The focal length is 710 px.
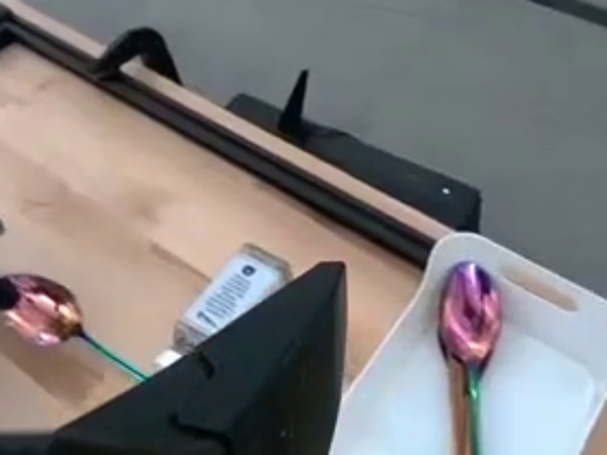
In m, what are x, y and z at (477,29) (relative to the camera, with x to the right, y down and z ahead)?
(0.509, -0.580, 1.988)

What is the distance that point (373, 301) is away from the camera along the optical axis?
0.541m

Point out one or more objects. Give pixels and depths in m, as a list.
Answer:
- handle (114, 355): 0.551 m

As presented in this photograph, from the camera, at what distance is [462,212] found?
3.295 feet

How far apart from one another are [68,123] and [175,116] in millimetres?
106

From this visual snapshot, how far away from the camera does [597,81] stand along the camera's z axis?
1.797m

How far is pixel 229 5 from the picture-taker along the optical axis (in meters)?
2.221

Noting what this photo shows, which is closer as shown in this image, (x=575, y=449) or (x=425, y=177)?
(x=575, y=449)

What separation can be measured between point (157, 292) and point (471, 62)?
5.060 feet

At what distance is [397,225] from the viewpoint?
0.560m

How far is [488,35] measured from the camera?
6.458 feet

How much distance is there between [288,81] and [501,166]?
65.1 centimetres

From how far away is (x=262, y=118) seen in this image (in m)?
1.131

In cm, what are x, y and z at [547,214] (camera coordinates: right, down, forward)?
(56.5, -2.9, 157.8)

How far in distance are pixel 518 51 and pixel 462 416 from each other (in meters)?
1.662

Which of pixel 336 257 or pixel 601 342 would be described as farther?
pixel 336 257

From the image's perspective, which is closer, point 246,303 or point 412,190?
point 246,303

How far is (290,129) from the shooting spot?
1.112 meters
